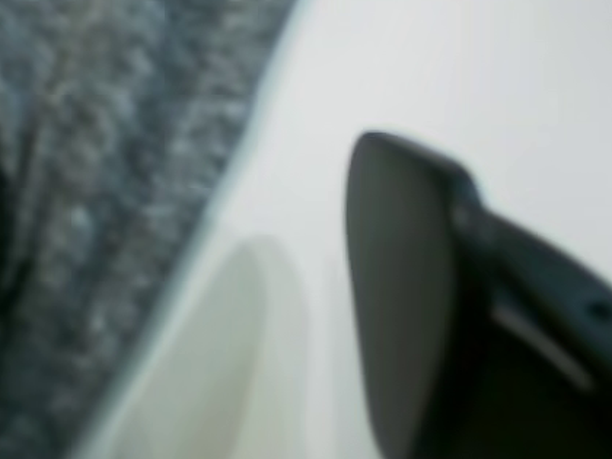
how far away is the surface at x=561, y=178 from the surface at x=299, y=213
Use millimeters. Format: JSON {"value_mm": 47}
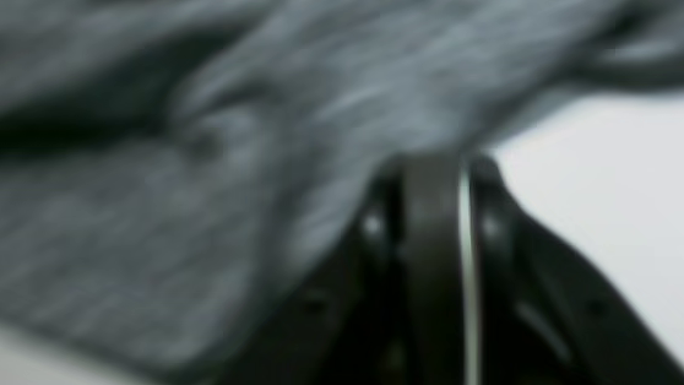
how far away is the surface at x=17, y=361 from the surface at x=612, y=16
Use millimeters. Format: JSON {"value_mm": 155}
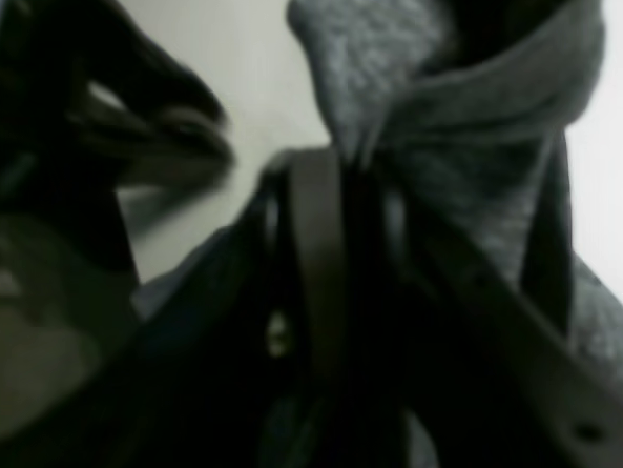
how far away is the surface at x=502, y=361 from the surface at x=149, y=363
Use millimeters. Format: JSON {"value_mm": 42}
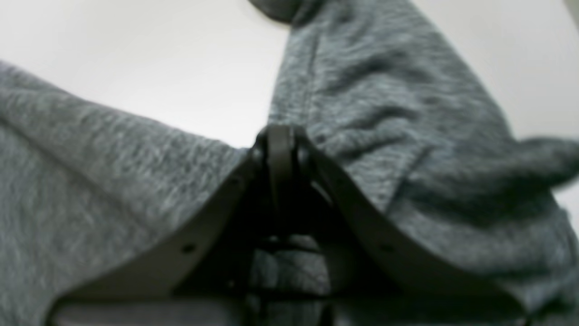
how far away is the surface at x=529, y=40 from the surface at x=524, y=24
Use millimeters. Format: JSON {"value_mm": 12}
